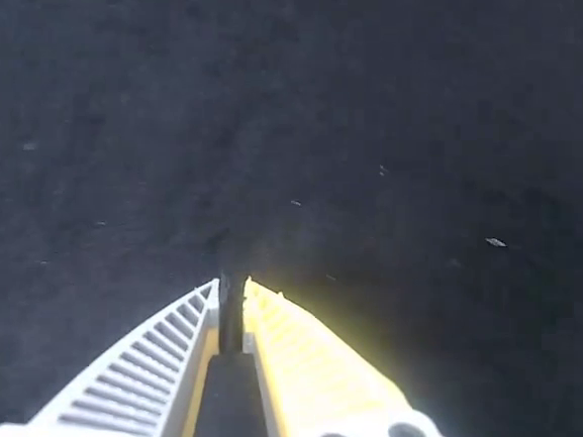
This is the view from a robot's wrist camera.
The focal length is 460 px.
Would pixel (198, 27) be more than 0.1 meters from the camera in this shot? -> yes
Determine whether pixel (469, 47) or pixel (170, 296) is closer to the camera. -> pixel (170, 296)
Distance from camera to the black table at (364, 100): does it exceed 0.1 meters? -> yes
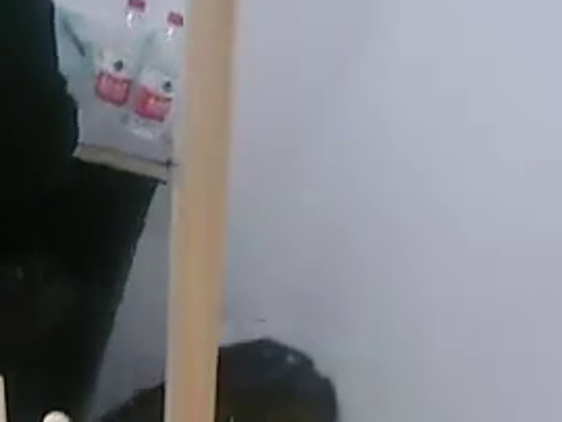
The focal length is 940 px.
Would pixel (398, 358) be more than 2 meters from the camera in this shot? -> no
Determine whether pixel (529, 219) or pixel (400, 327) is closer to the camera. -> pixel (529, 219)
Distance from camera to pixel (490, 360): does it exceed 2.1 meters? -> no
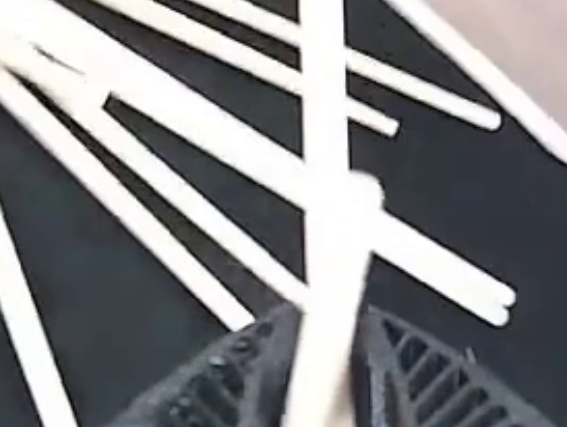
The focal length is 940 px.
Would the loose sticks at (61, 38) be more than 0.44 meters from the camera in this shot? -> no
Determine whether pixel (127, 289) or pixel (379, 351) is closer to the camera. -> pixel (379, 351)
Distance from camera to pixel (518, 98): does it exceed 0.5 meters? -> no
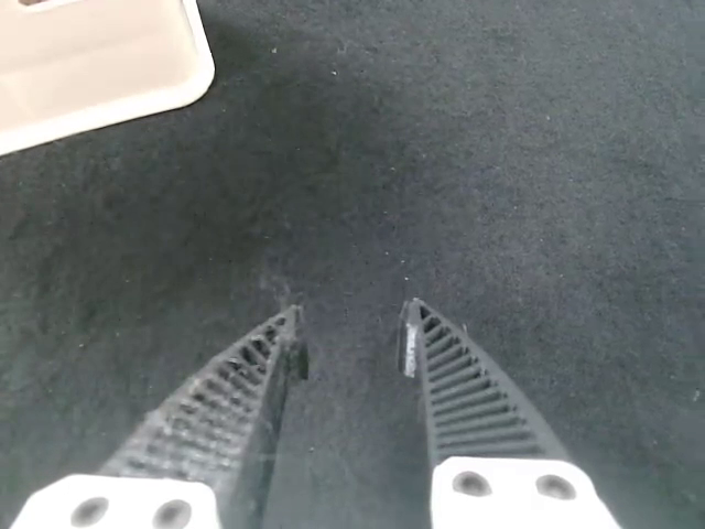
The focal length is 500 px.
Would the basket at (100, 66) be more than 0.12 meters from the camera in this shot? -> yes
Determine whether pixel (94, 20) or pixel (64, 158) is closer to the camera. -> pixel (94, 20)
Distance from camera to pixel (327, 95): does it exceed 0.09 meters? -> yes
